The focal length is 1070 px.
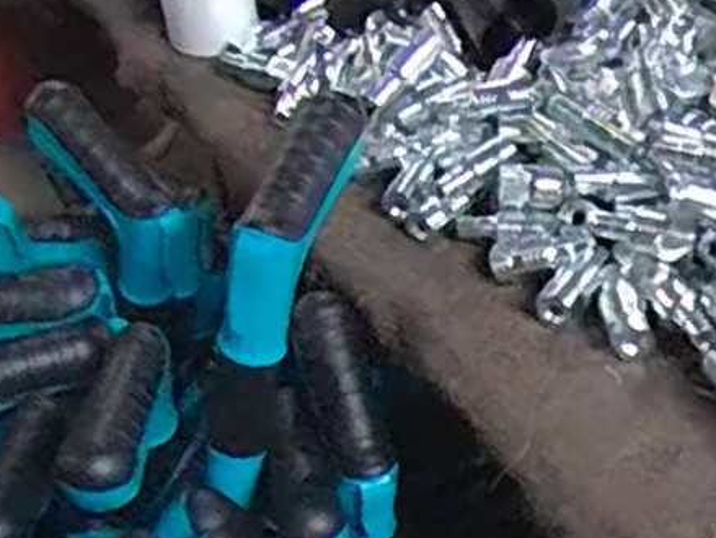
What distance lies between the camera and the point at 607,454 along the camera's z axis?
46.1 cm

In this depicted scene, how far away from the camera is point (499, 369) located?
0.50 meters

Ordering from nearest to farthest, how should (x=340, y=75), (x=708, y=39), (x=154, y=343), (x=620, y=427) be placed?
1. (x=620, y=427)
2. (x=154, y=343)
3. (x=708, y=39)
4. (x=340, y=75)

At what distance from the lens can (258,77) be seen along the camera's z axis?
705 mm

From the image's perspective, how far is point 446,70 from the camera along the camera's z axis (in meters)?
0.64

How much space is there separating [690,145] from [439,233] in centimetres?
13.8

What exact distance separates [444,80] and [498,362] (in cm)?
20.3

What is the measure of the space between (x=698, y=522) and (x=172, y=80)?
48.0cm

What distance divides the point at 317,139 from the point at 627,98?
16.1cm

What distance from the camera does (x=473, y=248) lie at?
562mm

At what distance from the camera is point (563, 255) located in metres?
0.53

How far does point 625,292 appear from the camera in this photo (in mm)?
514

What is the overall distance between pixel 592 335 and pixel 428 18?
0.820ft

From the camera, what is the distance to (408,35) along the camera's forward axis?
66.6 cm

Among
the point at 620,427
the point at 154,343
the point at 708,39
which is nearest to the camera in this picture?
the point at 620,427

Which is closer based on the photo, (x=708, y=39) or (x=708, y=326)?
(x=708, y=326)

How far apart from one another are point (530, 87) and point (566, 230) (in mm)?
107

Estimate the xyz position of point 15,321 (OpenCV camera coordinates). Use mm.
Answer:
(-190, 30, 598)

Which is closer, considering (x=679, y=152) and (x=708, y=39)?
(x=679, y=152)

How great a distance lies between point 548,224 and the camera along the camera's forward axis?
0.55m

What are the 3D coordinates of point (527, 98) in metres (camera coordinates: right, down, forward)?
(0.095, -0.095, 0.602)

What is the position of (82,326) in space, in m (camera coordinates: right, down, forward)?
(-0.154, 0.033, 0.603)

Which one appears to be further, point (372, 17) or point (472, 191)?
point (372, 17)
